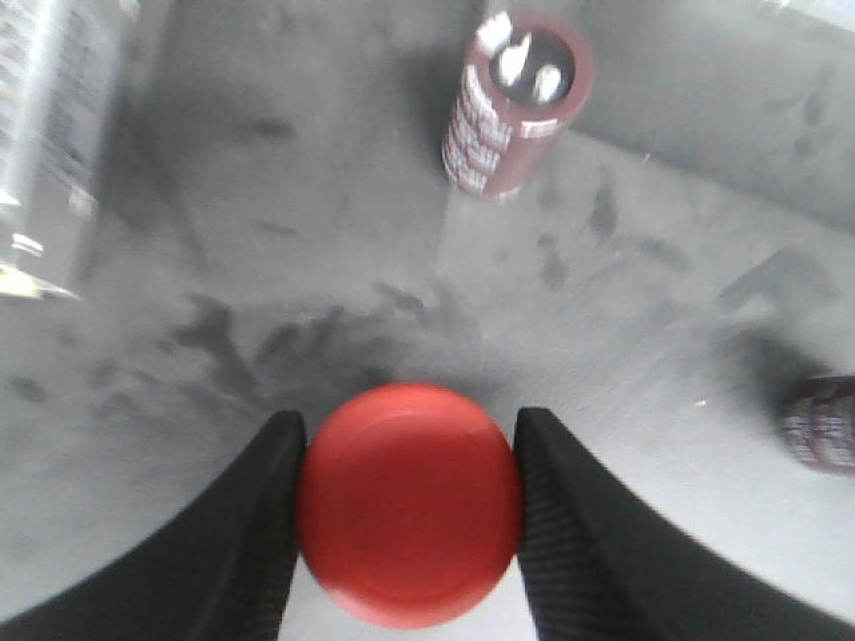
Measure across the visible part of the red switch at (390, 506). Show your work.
Physical size ≈ 3.3 cm
Opposite edges: (297, 506), (521, 506)
Size in pixels = 521 − 297 = 224 px
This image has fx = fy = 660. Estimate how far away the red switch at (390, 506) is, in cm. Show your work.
Distance = focal length × physical size / size in pixels = 660 × 3.3 / 224 = 9.7 cm
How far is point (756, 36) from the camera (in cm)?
23.3
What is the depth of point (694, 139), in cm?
23.6
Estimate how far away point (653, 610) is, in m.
0.062
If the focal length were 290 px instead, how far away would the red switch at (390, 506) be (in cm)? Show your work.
Distance = focal length × physical size / size in pixels = 290 × 3.3 / 224 = 4.3 cm
